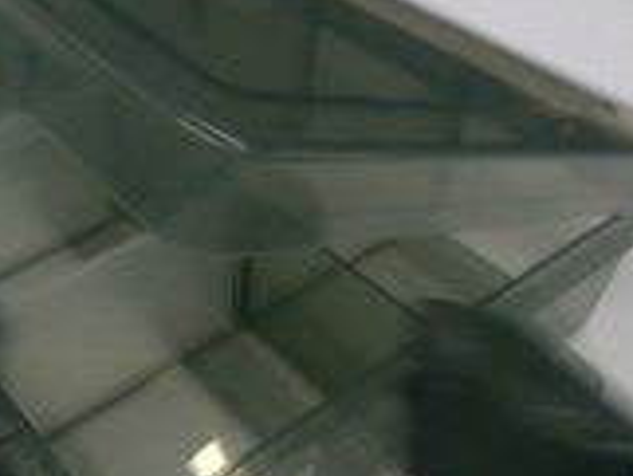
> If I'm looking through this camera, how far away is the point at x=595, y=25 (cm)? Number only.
31.2
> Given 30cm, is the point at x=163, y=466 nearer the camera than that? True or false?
true
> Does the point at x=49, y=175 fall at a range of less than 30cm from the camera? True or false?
true
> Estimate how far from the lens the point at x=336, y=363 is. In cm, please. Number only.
18.4
